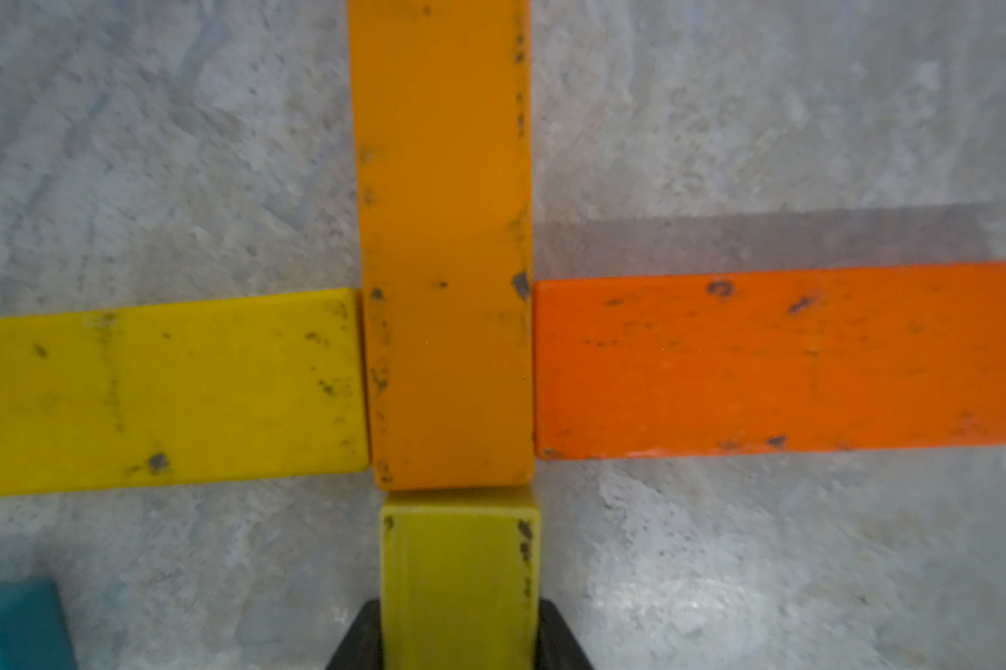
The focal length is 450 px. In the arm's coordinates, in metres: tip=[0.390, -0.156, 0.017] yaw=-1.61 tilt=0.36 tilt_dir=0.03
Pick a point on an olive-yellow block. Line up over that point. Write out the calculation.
Olive-yellow block: pixel (455, 552)
Going straight down, the gripper lands at: (461, 616)
Gap right in the image ≈ -0.001 m
Gap up in the image ≈ 0.022 m
Image right, in the arm's axes = (cos(yaw), sin(yaw)) = (cos(-1.61), sin(-1.61)) = (-0.039, -0.999)
Image up, in the arm's axes = (-sin(yaw), cos(yaw)) = (0.999, -0.039)
Move = gap right × image right + gap up × image up = -0.001 × (-0.039, -0.999) + 0.022 × (0.999, -0.039) = (0.022, 0.000) m
Goal = tip + move = (0.390, -0.156) + (0.022, 0.000) = (0.412, -0.156) m
Length of the move = √(0.022² + 0.000²) = 0.022 m
Already lined up (within 0.02 m)? 0.022 ≥ 0.02, so no
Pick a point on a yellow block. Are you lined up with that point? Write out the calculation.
Yellow block: pixel (103, 393)
Going straight down, the gripper lands at: (461, 616)
Gap right in the image ≈ -0.059 m
Gap up in the image ≈ 0.048 m
Image right, in the arm's axes = (cos(yaw), sin(yaw)) = (cos(-1.61), sin(-1.61)) = (-0.039, -0.999)
Image up, in the arm's axes = (-sin(yaw), cos(yaw)) = (0.999, -0.039)
Move = gap right × image right + gap up × image up = -0.059 × (-0.039, -0.999) + 0.048 × (0.999, -0.039) = (0.050, 0.057) m
Goal = tip + move = (0.390, -0.156) + (0.050, 0.057) = (0.440, -0.099) m
Length of the move = √(0.050² + 0.057²) = 0.076 m
Lined up (within 0.02 m)? 0.076 ≥ 0.02, so no
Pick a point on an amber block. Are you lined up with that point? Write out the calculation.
Amber block: pixel (441, 217)
Going straight down, the gripper lands at: (461, 616)
Gap right in the image ≈ -0.003 m
Gap up in the image ≈ 0.074 m
Image right, in the arm's axes = (cos(yaw), sin(yaw)) = (cos(-1.61), sin(-1.61)) = (-0.039, -0.999)
Image up, in the arm's axes = (-sin(yaw), cos(yaw)) = (0.999, -0.039)
Move = gap right × image right + gap up × image up = -0.003 × (-0.039, -0.999) + 0.074 × (0.999, -0.039) = (0.074, 0.000) m
Goal = tip + move = (0.390, -0.156) + (0.074, 0.000) = (0.464, -0.156) m
Length of the move = √(0.074² + 0.000²) = 0.074 m
Lined up (within 0.02 m)? 0.074 ≥ 0.02, so no
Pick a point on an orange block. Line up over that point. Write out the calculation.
Orange block: pixel (801, 360)
Going straight down, the gripper lands at: (461, 616)
Gap right in the image ≈ 0.056 m
Gap up in the image ≈ 0.053 m
Image right, in the arm's axes = (cos(yaw), sin(yaw)) = (cos(-1.61), sin(-1.61)) = (-0.039, -0.999)
Image up, in the arm's axes = (-sin(yaw), cos(yaw)) = (0.999, -0.039)
Move = gap right × image right + gap up × image up = 0.056 × (-0.039, -0.999) + 0.053 × (0.999, -0.039) = (0.051, -0.058) m
Goal = tip + move = (0.390, -0.156) + (0.051, -0.058) = (0.441, -0.214) m
Length of the move = √(0.051² + (-0.058)²) = 0.077 m
Already lined up (within 0.02 m)? 0.077 ≥ 0.02, so no
